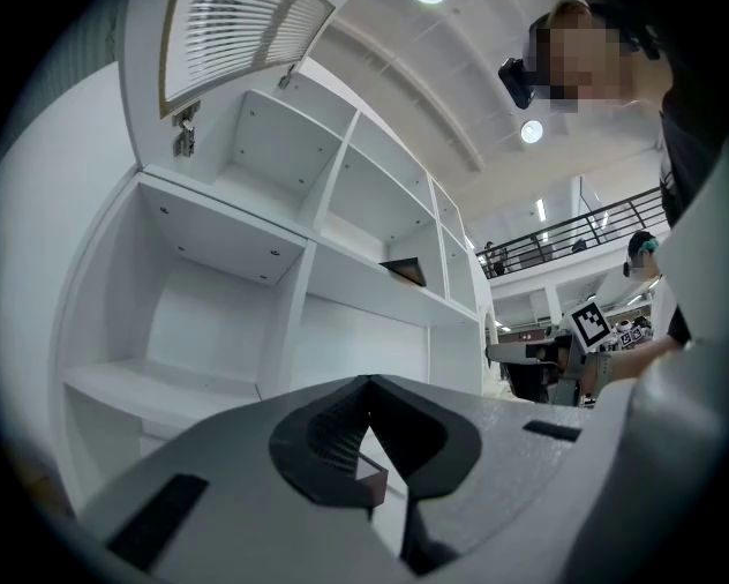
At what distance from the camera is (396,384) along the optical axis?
0.094 metres

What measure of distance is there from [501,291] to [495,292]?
0.425 feet

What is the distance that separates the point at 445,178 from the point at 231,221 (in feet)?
16.181

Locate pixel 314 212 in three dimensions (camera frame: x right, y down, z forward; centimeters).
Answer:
(-8.7, -13.7, 28.1)

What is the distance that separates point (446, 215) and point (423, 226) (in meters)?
0.421

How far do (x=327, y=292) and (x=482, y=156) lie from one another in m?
4.759

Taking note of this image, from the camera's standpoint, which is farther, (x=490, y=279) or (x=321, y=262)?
(x=490, y=279)

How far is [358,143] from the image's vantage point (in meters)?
0.596

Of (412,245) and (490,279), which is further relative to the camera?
(490,279)

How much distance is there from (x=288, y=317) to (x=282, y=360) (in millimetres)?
53

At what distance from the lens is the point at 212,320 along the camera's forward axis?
31.5 centimetres

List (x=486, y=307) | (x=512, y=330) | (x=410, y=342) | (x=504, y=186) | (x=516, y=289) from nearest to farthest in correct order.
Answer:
(x=410, y=342) → (x=486, y=307) → (x=516, y=289) → (x=504, y=186) → (x=512, y=330)

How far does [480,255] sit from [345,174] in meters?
4.678

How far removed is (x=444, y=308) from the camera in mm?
502

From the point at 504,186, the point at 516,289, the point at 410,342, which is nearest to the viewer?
the point at 410,342

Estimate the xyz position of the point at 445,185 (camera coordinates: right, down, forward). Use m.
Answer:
(2.082, -2.744, 3.825)

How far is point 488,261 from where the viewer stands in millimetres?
3878

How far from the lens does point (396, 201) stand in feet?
1.739

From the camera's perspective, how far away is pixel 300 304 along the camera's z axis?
217mm

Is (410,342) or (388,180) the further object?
(410,342)

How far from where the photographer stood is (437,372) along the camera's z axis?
0.720 metres

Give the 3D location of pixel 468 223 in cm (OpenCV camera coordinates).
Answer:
(303.1, -200.1, 443.4)

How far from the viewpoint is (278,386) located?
17.6 centimetres
